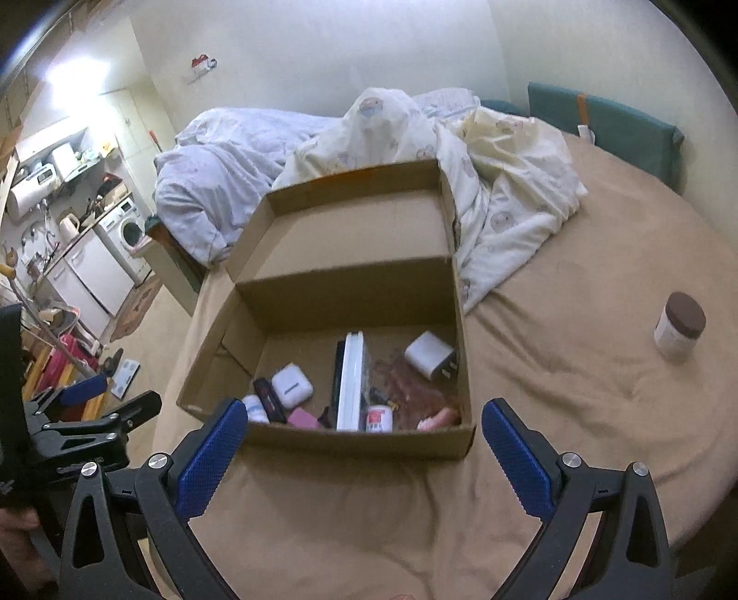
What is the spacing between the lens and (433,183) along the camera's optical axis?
378 mm

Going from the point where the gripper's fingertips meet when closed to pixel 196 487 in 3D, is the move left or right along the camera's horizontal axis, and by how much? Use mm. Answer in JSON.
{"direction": "left", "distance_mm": 51}

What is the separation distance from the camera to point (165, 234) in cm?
50.4

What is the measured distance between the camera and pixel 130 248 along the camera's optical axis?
2.03 metres

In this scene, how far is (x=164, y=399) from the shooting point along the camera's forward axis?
38.3 cm

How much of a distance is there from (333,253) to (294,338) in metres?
0.14

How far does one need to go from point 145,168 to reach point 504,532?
12.207ft

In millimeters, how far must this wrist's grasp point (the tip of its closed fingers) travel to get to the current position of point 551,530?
99

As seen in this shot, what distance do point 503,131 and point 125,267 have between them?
3067 mm

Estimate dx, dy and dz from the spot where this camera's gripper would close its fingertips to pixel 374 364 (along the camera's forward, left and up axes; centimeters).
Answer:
(20.0, -0.8, -1.6)

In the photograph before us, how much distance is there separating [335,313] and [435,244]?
0.15 meters

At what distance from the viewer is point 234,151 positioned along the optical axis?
0.66 meters

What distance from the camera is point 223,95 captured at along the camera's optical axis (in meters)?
1.09

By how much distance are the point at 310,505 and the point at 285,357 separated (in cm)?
20.2

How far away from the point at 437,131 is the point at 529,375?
0.43 metres

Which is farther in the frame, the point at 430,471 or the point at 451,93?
the point at 451,93

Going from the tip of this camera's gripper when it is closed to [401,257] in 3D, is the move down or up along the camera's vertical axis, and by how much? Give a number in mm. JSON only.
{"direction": "up", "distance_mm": 102}

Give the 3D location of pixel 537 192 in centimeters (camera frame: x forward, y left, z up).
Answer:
(37.2, -28.0, 21.1)

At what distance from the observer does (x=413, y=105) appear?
0.43 metres

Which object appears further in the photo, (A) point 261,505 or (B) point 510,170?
(B) point 510,170

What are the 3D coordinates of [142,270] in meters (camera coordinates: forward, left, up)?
(2.193, 2.288, 0.504)

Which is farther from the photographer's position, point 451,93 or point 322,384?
point 451,93

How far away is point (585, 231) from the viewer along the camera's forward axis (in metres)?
0.38

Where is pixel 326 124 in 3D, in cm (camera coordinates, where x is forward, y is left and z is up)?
(101.3, 17.6, 84.8)

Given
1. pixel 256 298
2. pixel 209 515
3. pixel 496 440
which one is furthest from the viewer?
pixel 256 298

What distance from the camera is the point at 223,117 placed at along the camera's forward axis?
0.85 m

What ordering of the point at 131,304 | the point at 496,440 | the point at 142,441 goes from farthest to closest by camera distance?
the point at 131,304 > the point at 142,441 > the point at 496,440
